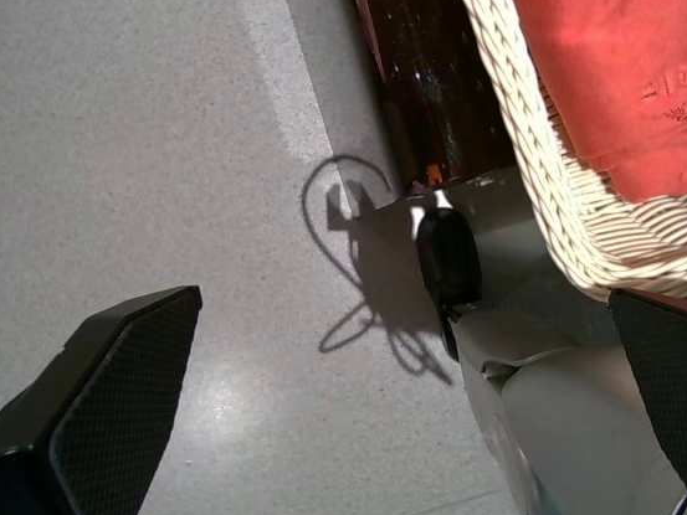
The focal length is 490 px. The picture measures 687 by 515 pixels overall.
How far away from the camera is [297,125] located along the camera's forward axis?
62.0cm

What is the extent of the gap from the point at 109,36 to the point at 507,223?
575 mm

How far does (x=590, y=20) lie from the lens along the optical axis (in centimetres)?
23.0

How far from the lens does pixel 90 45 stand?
2.146 feet

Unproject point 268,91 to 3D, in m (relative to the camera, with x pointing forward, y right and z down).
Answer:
(0.623, -0.095, -0.213)

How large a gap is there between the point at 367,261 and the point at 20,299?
1.677ft

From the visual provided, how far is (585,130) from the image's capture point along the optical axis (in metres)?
0.249

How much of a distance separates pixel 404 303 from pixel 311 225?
0.156 meters

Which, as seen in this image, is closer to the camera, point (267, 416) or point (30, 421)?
point (30, 421)

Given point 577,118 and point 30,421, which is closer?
point 30,421

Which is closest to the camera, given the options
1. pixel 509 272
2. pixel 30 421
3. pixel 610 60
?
pixel 30 421

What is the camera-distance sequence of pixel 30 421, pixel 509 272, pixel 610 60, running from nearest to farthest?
pixel 30 421 → pixel 610 60 → pixel 509 272

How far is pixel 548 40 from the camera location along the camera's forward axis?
23.9cm

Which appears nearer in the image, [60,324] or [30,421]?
[30,421]

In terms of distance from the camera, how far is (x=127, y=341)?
7.9cm

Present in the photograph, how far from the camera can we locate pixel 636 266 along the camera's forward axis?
21.6cm

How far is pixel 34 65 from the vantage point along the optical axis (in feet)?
2.195

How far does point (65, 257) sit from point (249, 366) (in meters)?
0.307

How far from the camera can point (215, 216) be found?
64.9 centimetres

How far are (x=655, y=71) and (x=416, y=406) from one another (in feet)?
1.637

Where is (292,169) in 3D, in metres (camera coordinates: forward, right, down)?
(0.627, -0.065, -0.113)

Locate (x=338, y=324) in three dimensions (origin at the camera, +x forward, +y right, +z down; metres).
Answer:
(0.637, -0.006, 0.088)

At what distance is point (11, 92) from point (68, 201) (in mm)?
172
